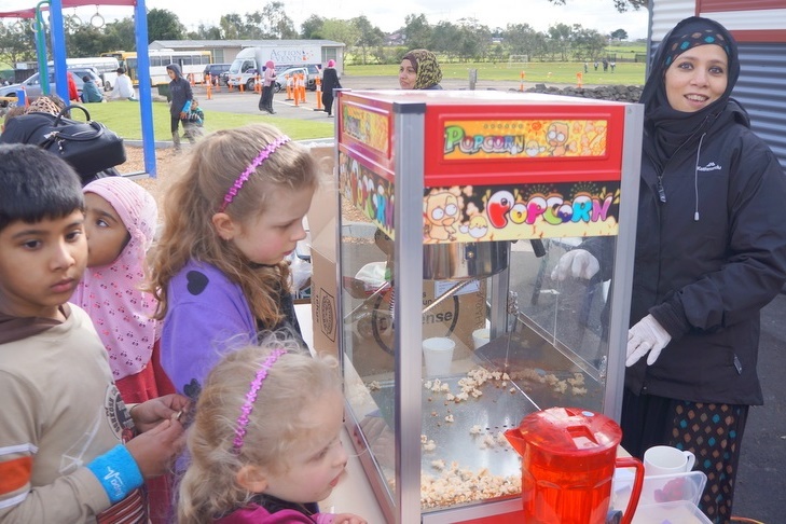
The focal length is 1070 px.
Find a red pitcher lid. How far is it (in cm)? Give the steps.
Pixel: (570, 431)
Edge pixels: (519, 427), (621, 435)
Apparent size = √((621 - 519)² + (435 - 427)²) = 102 px
Physical size ≈ 14.1 cm
Distance = focal length × physical size / apparent size = 1070 × 14.1 / 102 = 147.9 cm
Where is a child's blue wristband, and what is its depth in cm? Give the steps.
Pixel: (116, 472)
Edge pixels: (107, 452), (127, 495)
Apparent size = √((127 - 107)² + (495 - 452)²) = 47 px
Physical size ≈ 6.9 cm
Distance = focal length × physical size / apparent size = 1070 × 6.9 / 47 = 157.1 cm
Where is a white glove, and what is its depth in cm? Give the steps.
Pixel: (646, 341)
Edge pixels: (629, 367), (657, 320)
Apparent size = √((657 - 629)² + (367 - 320)²) = 55 px
Physical size ≈ 9.9 cm
Distance = focal length × physical size / apparent size = 1070 × 9.9 / 55 = 192.6 cm
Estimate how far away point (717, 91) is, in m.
2.058
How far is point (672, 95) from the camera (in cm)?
210.7
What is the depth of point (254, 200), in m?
1.613
